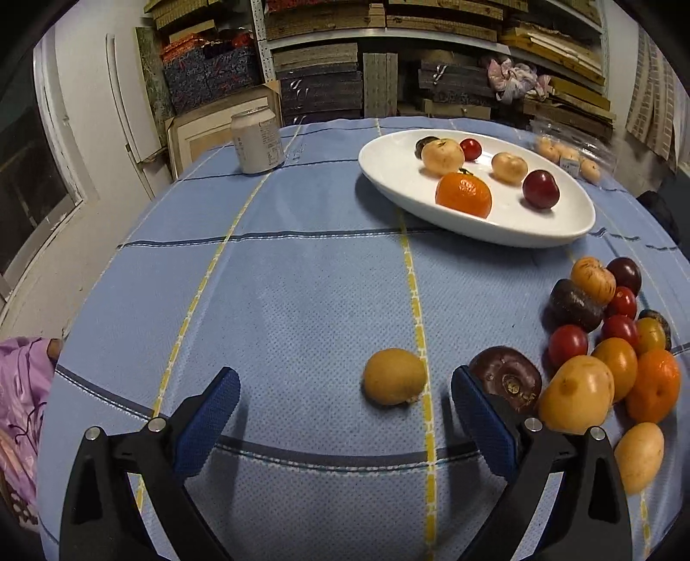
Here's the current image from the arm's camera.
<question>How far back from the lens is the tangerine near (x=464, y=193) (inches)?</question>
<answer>6.7 in.</answer>
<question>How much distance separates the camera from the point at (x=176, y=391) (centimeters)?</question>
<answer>13.1 cm.</answer>
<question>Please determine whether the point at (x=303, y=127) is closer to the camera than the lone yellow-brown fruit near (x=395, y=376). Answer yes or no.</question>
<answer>No.</answer>
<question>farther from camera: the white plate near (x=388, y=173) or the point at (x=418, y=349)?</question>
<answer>The white plate near (x=388, y=173).</answer>
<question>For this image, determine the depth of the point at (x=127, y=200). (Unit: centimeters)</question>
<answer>87.4 cm.</answer>
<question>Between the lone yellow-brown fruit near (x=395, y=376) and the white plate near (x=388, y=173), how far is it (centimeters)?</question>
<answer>22.0 cm.</answer>
